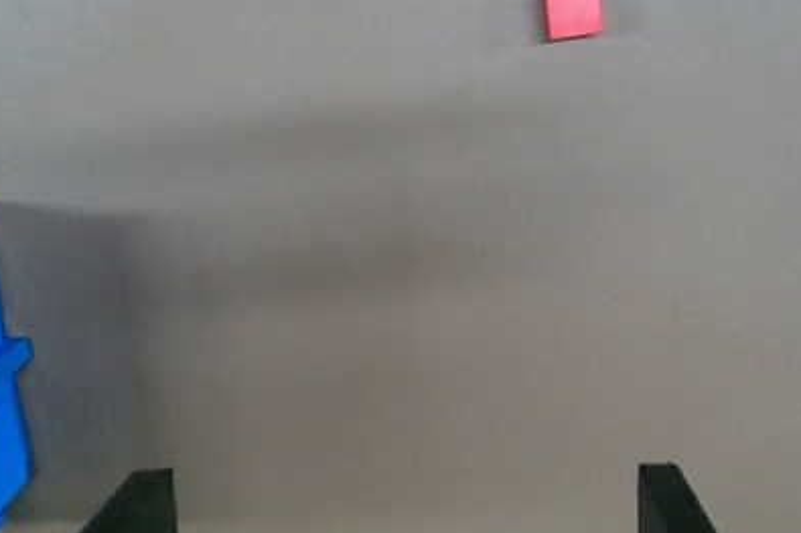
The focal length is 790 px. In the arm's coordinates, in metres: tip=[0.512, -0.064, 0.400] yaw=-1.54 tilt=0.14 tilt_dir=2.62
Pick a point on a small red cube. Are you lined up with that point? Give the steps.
Small red cube: at (574, 15)
Going straight down, the gripper lands at: (481, 146)
Gap right in the image ~ 0.062 m
Gap up in the image ~ 0.091 m
Image right, in the arm's axes = (cos(yaw), sin(yaw)) = (cos(-1.54), sin(-1.54)) = (0.031, -1.000)
Image up, in the arm's axes = (-sin(yaw), cos(yaw)) = (1.000, 0.031)
Move = gap right * image right + gap up * image up = 0.062 * (0.031, -1.000) + 0.091 * (1.000, 0.031) = (0.093, -0.059) m
Target = tip + move = (0.512, -0.064) + (0.093, -0.059) = (0.605, -0.123) m
Distance to move = sqrt(0.093**2 + (-0.059)**2) = 0.110 m
Lined up (within 0.02 m)? 0.110 >= 0.02, so no
